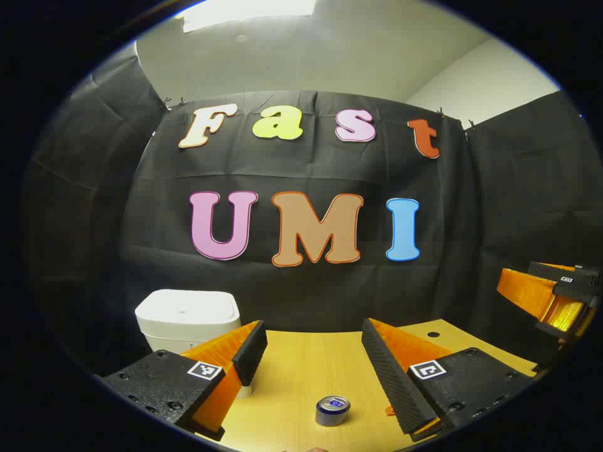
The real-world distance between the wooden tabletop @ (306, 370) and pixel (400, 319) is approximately 44.6 cm.
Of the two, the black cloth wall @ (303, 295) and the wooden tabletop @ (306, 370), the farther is the black cloth wall.
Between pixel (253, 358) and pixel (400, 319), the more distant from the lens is pixel (400, 319).
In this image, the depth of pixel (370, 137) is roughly 72.3 cm.
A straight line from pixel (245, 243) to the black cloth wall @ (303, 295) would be 30.1 cm long.
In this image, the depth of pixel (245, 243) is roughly 69.9 cm.
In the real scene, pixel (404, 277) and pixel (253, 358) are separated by 70.3 cm, point to point.
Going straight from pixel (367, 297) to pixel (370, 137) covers 73.9 cm.
